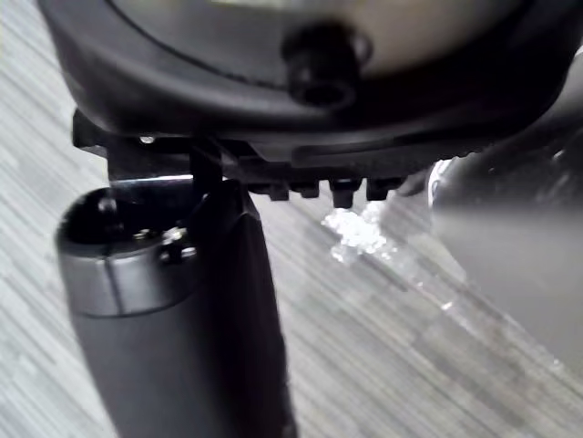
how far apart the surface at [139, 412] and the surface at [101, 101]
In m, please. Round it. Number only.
0.06

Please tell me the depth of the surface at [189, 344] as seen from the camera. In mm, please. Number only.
58

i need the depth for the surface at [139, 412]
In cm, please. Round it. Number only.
6

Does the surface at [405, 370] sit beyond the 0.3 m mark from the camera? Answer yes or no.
yes

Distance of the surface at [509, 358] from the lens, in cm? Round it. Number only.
61

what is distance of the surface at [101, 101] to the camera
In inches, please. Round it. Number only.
2

